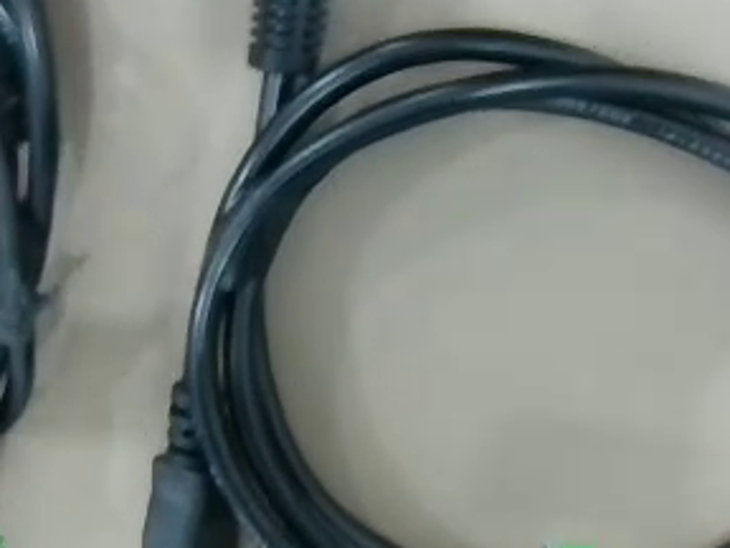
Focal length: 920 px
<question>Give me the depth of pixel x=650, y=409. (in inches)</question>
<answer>7.9 in</answer>
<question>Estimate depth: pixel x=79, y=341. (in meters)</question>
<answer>0.207 m</answer>
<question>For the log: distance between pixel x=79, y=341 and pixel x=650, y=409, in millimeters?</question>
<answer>132 mm</answer>
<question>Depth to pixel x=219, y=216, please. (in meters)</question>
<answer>0.190 m</answer>
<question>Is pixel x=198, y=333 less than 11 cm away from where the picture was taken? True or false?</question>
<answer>False</answer>
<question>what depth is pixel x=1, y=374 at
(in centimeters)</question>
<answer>19.6 cm</answer>
